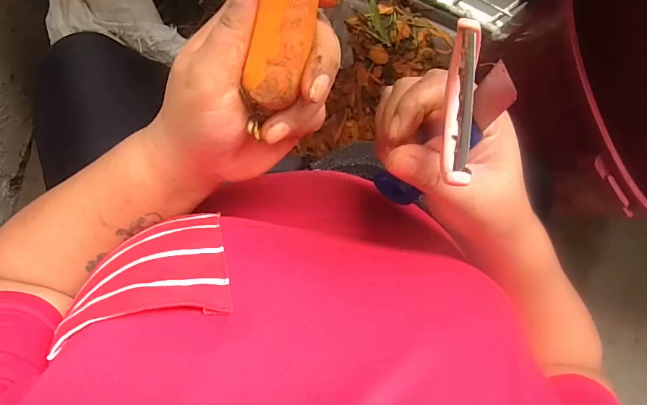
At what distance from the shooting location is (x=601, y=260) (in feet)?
3.74

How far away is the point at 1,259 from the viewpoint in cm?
26.0

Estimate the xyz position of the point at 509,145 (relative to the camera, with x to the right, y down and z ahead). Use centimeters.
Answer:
(10.8, -3.4, 24.1)

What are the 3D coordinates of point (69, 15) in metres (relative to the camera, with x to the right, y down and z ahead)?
(-0.346, -0.276, 0.517)

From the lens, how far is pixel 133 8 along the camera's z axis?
1.696ft

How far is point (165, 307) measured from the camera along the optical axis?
199 millimetres

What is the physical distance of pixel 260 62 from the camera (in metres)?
0.20

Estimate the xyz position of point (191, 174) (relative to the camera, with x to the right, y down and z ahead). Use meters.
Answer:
(-0.074, -0.017, 0.245)

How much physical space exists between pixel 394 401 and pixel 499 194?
127mm

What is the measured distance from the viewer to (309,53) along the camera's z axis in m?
0.20

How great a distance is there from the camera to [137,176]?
0.802 ft

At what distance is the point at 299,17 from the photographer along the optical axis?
7.37 inches

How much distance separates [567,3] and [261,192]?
0.46 metres

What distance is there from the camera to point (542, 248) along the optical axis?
0.931 ft
